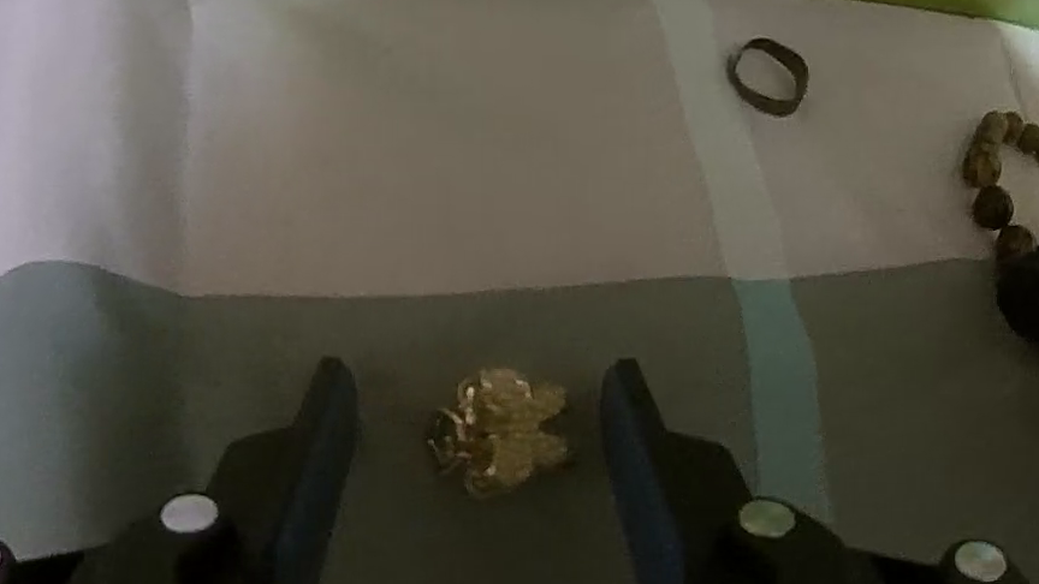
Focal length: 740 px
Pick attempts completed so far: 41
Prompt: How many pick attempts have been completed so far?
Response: 41 pick attempts

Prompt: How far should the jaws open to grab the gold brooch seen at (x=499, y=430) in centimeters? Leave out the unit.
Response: 2.2

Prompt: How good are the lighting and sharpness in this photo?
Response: The photo is dim and rather soft, with little fine detail.

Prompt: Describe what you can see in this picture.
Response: Two dark gripper fingers reach in from the bottom of the view, with a gold-coloured, butterfly-like ornament between them. They are over a cloth with pale and grey-green areas and a lighter stripe. A dark ring-shaped band and part of a string of brown beads lie toward the right.

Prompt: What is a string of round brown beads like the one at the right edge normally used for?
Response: Wearing as jewellery

